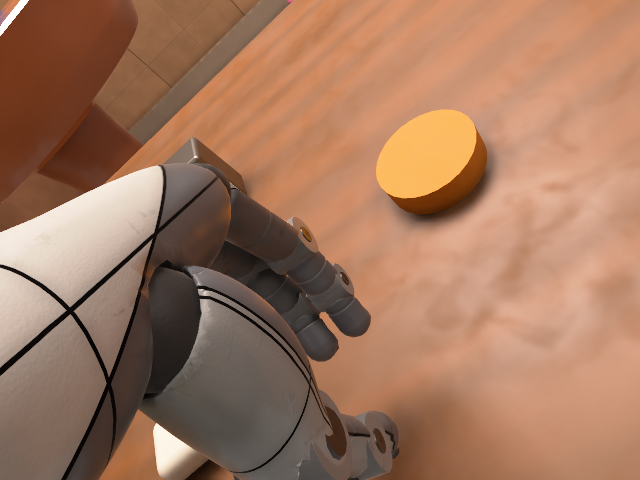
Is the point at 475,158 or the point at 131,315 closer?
the point at 131,315

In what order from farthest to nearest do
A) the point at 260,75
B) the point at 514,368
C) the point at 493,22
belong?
1. the point at 260,75
2. the point at 493,22
3. the point at 514,368

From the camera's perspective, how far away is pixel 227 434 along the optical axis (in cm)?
8.9

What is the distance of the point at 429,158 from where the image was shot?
26.9 cm

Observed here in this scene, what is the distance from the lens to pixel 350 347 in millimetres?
260

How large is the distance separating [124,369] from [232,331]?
2.2cm

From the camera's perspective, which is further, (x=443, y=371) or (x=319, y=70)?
(x=319, y=70)

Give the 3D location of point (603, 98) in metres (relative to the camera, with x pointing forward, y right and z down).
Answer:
(0.241, 0.148, -0.074)

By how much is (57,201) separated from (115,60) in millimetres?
1672

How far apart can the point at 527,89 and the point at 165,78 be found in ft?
9.169

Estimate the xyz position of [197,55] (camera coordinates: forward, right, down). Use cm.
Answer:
(269.2, -71.4, -107.6)

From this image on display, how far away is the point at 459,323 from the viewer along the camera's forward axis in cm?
22.8

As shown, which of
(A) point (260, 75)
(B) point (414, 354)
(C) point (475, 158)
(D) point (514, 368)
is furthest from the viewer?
(A) point (260, 75)

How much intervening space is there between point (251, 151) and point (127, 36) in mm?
991

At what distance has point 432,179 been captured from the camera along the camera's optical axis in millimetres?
260

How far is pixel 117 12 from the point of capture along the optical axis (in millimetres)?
1156

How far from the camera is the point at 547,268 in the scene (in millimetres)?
216

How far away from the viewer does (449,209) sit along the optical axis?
0.266 meters

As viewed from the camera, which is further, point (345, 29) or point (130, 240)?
point (345, 29)

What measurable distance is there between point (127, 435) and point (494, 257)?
28.6 cm

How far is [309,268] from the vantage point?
18.0cm

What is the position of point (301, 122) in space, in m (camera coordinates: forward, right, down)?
(0.406, -0.016, -0.103)

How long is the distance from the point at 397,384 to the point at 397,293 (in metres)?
0.050
